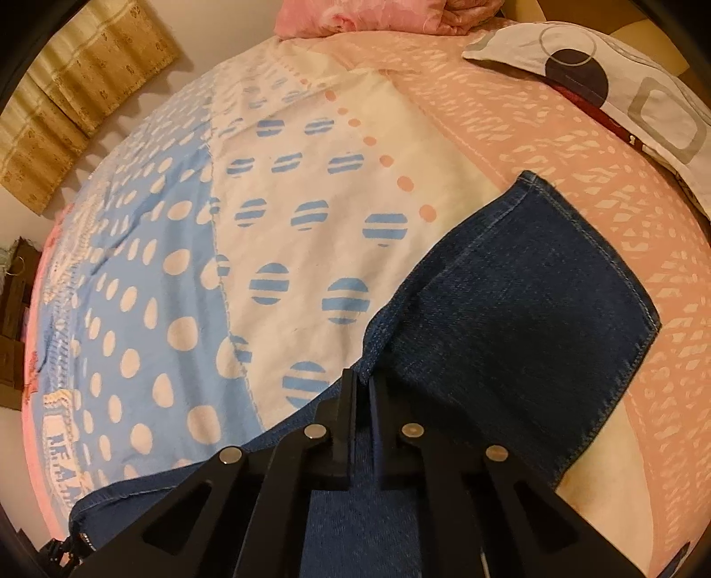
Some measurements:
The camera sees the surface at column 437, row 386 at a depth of 13 cm.
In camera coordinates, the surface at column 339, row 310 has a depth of 16 cm.
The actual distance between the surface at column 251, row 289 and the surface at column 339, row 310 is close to 7 cm.
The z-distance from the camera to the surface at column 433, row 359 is 14 cm.
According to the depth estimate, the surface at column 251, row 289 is 18 cm from the camera.
